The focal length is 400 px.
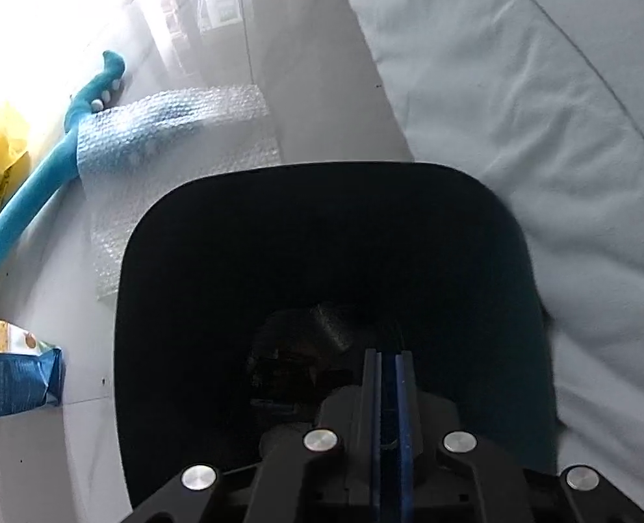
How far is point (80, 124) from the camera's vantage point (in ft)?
1.680

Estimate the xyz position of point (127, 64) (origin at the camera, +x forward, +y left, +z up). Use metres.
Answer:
(0.615, 0.376, 0.357)

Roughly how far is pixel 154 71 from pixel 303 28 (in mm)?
273

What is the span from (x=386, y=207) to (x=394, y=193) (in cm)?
1.1

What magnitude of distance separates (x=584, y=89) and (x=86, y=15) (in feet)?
3.301

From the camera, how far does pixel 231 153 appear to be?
0.541 metres

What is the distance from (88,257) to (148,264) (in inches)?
14.95

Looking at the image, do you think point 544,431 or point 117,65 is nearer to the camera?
point 544,431

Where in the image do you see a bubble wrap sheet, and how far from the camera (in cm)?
[175, 136], 53.1 cm

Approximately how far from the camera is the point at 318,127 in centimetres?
55.3

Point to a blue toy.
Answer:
[32, 195]

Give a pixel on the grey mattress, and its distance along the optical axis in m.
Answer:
[618, 102], 0.120 m

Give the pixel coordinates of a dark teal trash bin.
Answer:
(325, 299)

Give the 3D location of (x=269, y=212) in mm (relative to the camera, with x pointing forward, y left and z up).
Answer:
(226, 30, 28)

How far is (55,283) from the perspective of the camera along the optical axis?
19.34 inches

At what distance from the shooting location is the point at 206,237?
229mm

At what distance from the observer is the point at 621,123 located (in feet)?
0.394

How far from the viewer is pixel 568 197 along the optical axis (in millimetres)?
156

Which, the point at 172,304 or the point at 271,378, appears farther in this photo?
the point at 271,378

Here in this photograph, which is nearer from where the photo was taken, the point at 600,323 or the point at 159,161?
the point at 600,323

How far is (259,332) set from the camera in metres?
0.438
